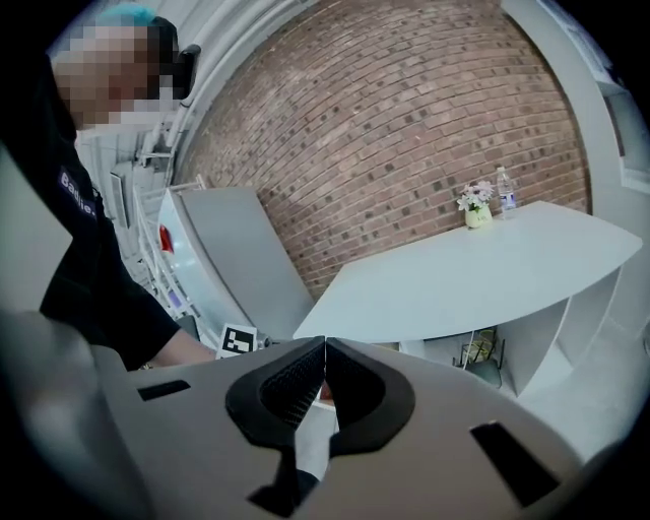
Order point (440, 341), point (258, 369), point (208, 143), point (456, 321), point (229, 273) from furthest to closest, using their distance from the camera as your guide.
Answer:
point (208, 143), point (440, 341), point (229, 273), point (456, 321), point (258, 369)

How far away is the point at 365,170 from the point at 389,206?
0.226 metres

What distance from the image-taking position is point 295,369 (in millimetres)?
72

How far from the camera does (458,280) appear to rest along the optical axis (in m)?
0.361

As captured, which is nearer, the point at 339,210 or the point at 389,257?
the point at 389,257

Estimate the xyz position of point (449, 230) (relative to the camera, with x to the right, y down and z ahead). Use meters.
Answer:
(0.639, -0.156, 0.663)

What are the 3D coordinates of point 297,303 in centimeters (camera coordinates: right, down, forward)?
(-18.9, 28.7, 100.2)

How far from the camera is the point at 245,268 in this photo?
749 mm

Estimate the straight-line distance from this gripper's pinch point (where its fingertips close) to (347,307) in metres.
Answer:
0.450

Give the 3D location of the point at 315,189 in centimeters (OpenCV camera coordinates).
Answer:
(-5.9, -41.5, 85.3)

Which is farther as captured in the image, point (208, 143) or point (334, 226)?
point (208, 143)

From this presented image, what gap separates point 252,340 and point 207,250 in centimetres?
57.0

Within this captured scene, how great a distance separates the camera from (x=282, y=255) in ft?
3.370

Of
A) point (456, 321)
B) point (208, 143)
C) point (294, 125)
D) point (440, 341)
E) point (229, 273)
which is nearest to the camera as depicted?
point (456, 321)

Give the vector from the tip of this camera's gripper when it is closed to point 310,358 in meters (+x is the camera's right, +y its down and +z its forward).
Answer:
(-0.002, 0.007, -0.021)

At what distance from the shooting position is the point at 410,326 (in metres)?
0.326

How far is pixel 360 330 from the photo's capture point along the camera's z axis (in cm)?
39.9

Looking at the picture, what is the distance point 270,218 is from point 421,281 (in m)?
1.009

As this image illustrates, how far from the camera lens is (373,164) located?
68.4 cm

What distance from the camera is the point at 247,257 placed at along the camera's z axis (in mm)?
780

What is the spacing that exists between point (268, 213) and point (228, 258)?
50.0 cm

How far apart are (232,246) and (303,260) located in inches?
19.96

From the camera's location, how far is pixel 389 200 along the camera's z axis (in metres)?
0.731

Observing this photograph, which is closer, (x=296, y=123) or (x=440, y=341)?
(x=296, y=123)

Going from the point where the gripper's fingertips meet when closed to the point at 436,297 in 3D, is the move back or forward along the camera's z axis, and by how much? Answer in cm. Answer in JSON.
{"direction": "forward", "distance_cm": 25.6}

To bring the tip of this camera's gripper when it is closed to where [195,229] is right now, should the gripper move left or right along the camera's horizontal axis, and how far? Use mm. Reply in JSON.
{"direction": "left", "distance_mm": 576}

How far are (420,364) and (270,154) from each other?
3.819ft
